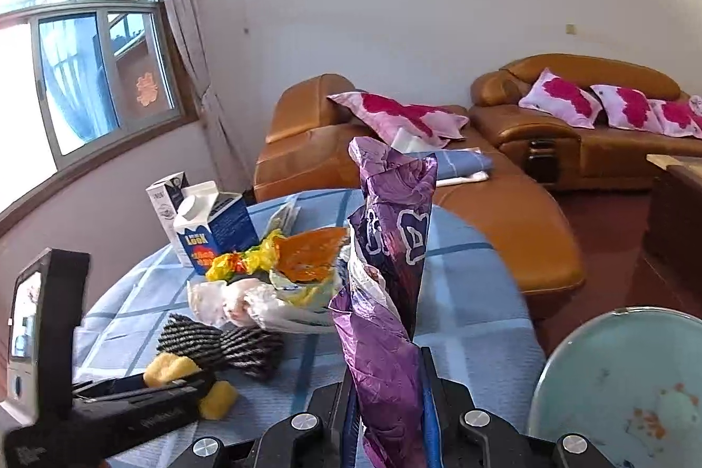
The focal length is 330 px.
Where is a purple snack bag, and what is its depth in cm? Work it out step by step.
Position in the image: (373, 311)
Endpoints: (330, 310), (415, 313)
Span in the image = √((415 - 330)² + (313 - 310)²) = 85 px
Actual span ≈ 3.4 cm
Depth = focal length · actual span / span in the image = 330 · 3.4 / 85 = 13.2 cm
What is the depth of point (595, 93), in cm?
166.1
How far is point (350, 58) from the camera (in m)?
2.029
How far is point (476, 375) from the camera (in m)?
0.182
